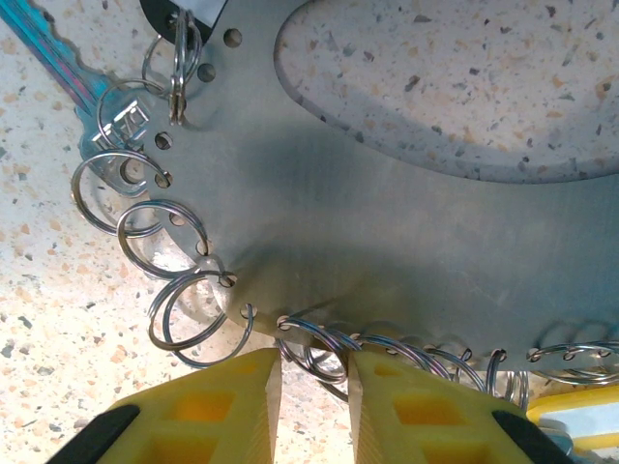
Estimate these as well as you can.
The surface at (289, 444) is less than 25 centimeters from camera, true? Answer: yes
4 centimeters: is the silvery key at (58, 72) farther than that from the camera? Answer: yes
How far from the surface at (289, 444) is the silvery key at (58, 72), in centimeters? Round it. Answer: 12 centimeters
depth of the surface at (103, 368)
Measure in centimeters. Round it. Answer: 11 centimeters
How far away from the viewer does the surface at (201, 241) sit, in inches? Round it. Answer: 4 inches
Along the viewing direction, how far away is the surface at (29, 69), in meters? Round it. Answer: 0.09 meters
